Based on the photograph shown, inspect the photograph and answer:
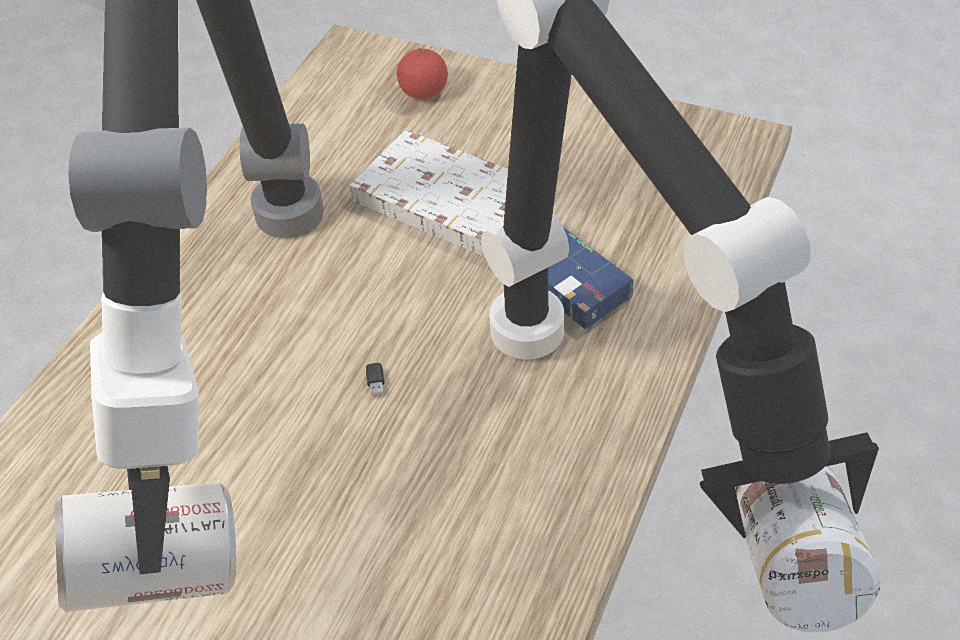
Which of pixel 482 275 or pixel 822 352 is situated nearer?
pixel 482 275

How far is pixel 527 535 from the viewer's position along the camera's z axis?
3.409ft

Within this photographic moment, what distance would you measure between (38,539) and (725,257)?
2.197 feet

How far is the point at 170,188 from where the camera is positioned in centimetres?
66.4

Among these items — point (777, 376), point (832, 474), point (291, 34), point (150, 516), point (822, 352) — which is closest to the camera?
point (150, 516)

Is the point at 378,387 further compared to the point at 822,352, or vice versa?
the point at 822,352

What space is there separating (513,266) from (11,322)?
1745mm

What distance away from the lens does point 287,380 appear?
3.826ft

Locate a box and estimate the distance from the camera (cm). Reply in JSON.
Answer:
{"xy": [434, 189], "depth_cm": 130.2}

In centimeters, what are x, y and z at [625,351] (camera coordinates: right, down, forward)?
(14.2, 3.1, 117.0)

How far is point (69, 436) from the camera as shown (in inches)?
44.63

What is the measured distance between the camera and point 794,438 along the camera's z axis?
80.9 cm

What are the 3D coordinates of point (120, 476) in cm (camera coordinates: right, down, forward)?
(-33.1, 14.4, 110.0)

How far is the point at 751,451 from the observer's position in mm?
831

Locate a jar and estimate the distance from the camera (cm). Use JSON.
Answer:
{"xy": [808, 552], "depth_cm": 81.3}

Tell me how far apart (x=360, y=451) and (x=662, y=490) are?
3.744 ft

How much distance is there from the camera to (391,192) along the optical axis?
1302 millimetres

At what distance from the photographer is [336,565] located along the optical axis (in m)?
1.028

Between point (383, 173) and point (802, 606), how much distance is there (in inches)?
27.35
